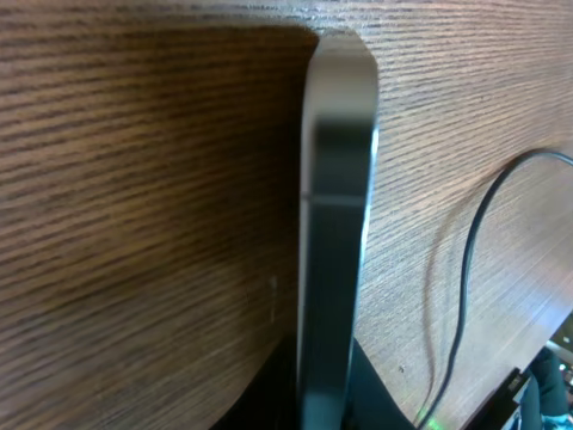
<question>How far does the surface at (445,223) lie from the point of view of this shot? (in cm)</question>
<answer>roughly 18.3cm</answer>
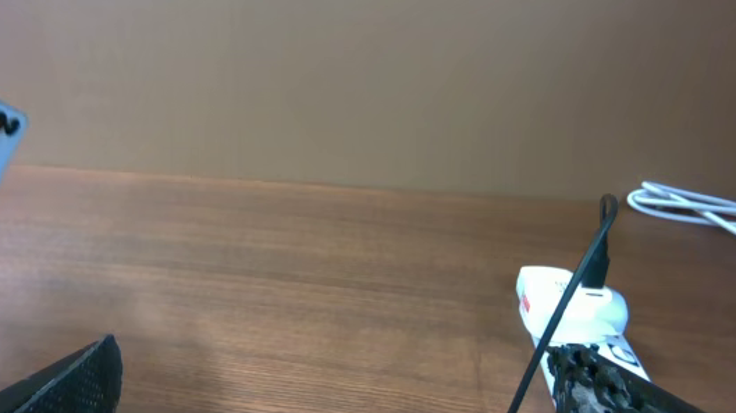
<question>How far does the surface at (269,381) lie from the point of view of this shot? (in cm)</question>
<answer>roughly 32.0cm</answer>
